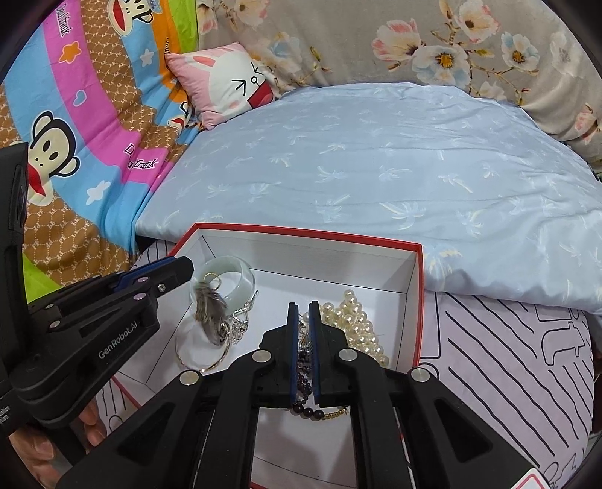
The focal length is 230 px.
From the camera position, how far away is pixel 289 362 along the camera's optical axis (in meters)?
0.079

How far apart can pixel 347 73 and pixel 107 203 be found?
34.40 inches

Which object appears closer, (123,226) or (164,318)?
(164,318)

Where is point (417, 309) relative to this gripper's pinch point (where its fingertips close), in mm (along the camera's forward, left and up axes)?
(3, -72, 1)

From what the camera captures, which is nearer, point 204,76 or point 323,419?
point 323,419

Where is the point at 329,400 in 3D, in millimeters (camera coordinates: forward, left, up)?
(65, -9, -48)

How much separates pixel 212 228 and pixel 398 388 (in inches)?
8.79

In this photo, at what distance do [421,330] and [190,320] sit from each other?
0.726 ft

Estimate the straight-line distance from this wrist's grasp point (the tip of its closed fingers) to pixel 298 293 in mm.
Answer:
99

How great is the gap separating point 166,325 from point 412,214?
0.288 meters

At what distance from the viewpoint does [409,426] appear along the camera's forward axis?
0.171ft

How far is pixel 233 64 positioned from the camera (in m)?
0.601

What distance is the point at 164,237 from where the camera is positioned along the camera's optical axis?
303 millimetres

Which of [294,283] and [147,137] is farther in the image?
[147,137]

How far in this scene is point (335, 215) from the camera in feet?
0.805

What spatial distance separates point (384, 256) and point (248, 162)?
30.2 cm

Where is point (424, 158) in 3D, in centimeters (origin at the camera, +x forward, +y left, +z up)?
(29.9, -18.6, 14.3)

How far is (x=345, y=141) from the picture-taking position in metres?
0.376

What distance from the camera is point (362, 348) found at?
15.4 cm

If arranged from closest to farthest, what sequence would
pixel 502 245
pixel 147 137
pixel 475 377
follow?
pixel 475 377 → pixel 502 245 → pixel 147 137

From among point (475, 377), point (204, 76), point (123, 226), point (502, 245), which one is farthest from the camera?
point (204, 76)

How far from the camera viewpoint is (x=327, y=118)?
0.489 meters

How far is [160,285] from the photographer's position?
12.1cm

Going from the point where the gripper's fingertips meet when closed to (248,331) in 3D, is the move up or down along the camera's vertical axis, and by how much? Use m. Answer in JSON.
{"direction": "down", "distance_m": 0.037}

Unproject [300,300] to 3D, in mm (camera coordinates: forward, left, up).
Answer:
(221, 1, -45)

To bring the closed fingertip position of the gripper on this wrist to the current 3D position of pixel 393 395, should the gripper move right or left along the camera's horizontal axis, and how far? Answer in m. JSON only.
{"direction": "right", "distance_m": 0.029}

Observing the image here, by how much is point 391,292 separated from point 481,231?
120 millimetres
